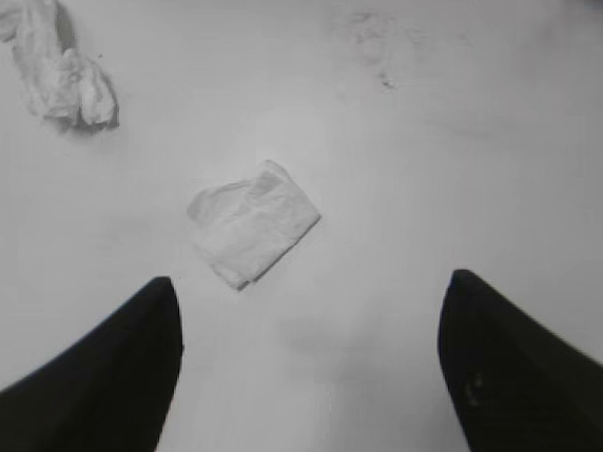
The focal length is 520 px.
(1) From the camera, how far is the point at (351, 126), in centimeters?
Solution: 29.8 cm
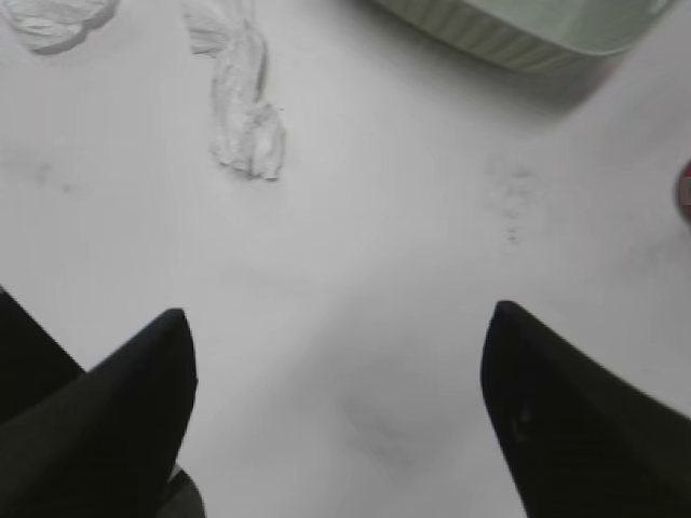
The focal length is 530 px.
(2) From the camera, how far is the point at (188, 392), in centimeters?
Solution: 11.5 cm
